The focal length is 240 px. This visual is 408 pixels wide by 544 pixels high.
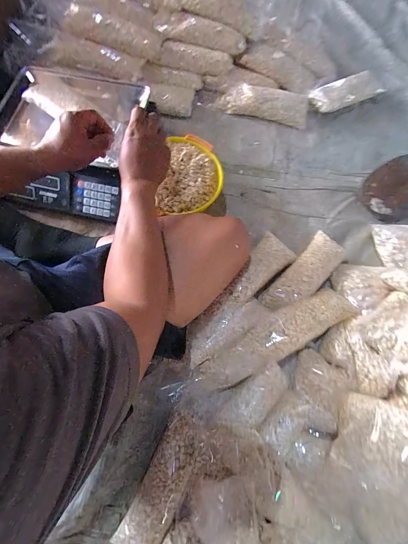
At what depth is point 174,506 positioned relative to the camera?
1.354ft

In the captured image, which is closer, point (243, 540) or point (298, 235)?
point (243, 540)

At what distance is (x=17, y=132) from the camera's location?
60.7 centimetres

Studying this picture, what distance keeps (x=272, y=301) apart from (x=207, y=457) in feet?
1.05

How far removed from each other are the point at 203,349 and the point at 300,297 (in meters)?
0.23

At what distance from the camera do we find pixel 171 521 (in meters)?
0.41

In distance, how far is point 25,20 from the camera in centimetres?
67.5

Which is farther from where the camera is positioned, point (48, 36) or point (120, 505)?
point (48, 36)

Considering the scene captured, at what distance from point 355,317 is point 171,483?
475 millimetres

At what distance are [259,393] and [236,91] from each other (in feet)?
2.57

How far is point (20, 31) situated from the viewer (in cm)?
68.2

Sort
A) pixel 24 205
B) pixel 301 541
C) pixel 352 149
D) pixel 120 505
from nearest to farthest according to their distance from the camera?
1. pixel 301 541
2. pixel 120 505
3. pixel 24 205
4. pixel 352 149

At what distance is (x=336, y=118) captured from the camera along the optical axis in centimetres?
67.4

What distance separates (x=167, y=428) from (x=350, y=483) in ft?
1.08

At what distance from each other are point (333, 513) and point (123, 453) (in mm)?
393

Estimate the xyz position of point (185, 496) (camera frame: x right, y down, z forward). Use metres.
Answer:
(-0.033, 0.392, 0.416)

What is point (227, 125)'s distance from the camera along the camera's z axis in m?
0.69

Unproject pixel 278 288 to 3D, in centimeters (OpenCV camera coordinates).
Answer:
(16.4, 3.7, 52.5)

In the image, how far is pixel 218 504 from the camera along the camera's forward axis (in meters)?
0.41

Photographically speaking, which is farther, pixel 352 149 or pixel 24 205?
pixel 352 149

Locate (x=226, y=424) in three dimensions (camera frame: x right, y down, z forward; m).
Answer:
(0.042, 0.289, 0.450)

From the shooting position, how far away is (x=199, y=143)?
1.869 ft

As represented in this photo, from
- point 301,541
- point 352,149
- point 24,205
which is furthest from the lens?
point 352,149
